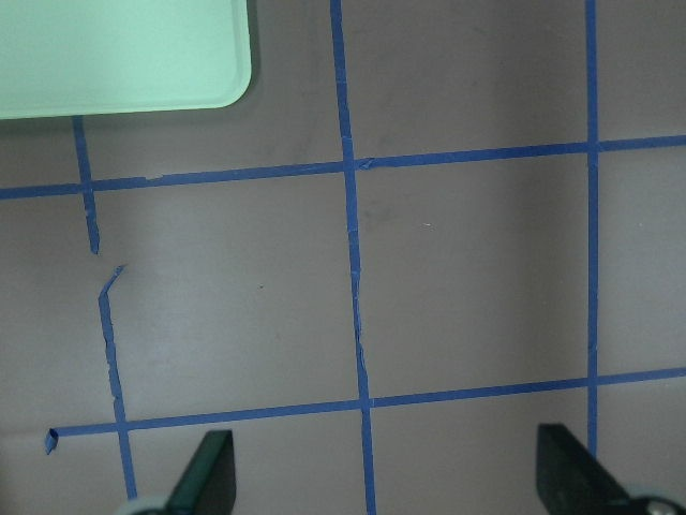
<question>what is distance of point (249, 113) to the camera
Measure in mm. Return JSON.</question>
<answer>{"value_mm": 452}</answer>
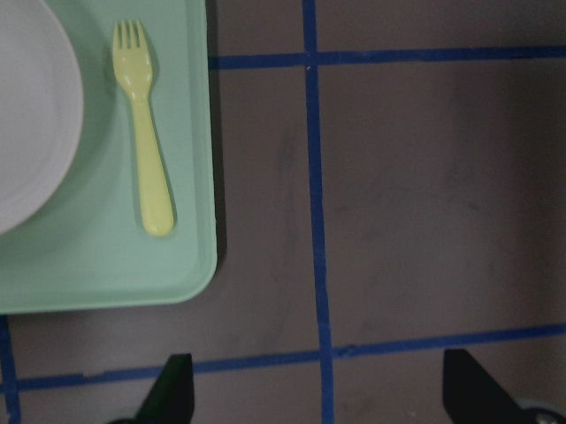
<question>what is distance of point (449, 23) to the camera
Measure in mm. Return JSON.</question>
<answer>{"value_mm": 320}</answer>
